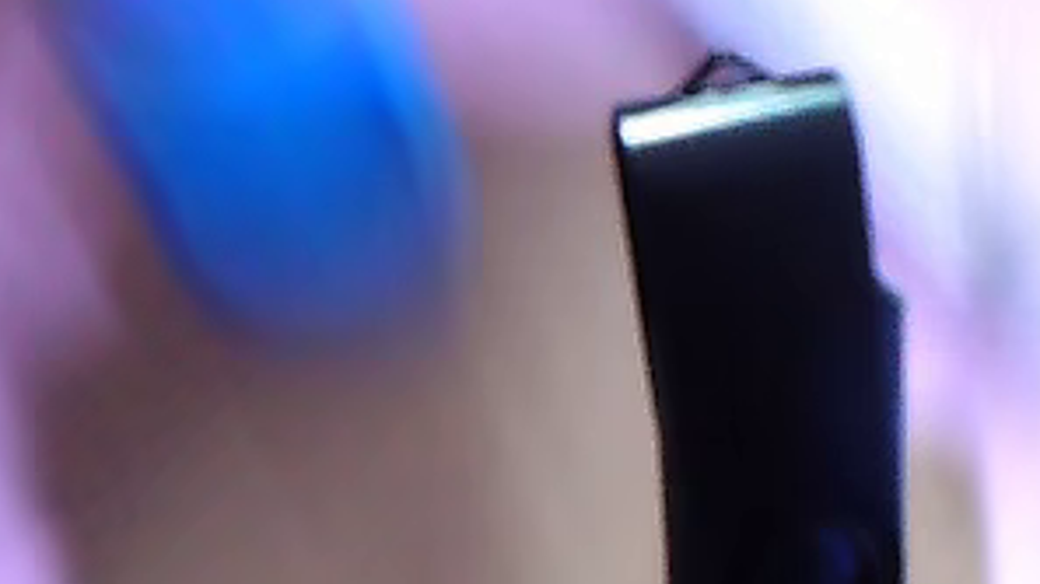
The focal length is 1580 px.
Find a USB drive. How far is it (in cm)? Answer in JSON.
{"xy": [765, 480], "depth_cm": 11.4}
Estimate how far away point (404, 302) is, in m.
0.22
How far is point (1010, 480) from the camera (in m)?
0.22
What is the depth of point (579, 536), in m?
0.21
